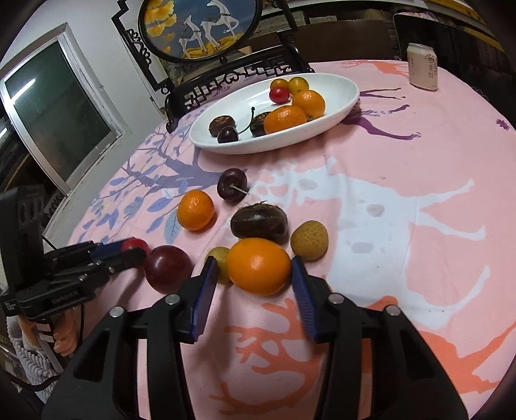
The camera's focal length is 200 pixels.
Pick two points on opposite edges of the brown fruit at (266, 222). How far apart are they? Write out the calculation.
True span ≈ 3.9 cm
Opposite edges: (232, 217), (288, 226)
Span in the image = sqrt((288 - 232)^2 + (226 - 217)^2) = 57 px
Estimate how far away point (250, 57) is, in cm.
38.4
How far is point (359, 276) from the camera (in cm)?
10.6
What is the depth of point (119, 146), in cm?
105.1
